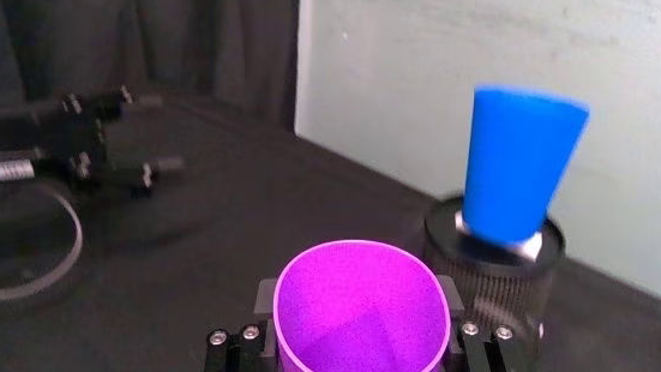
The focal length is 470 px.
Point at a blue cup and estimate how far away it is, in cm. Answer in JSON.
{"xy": [526, 132], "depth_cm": 24.4}
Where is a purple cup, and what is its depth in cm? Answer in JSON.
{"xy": [360, 309], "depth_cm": 16.7}
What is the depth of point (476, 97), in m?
0.269
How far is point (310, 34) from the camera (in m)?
0.984
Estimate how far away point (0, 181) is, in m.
0.318
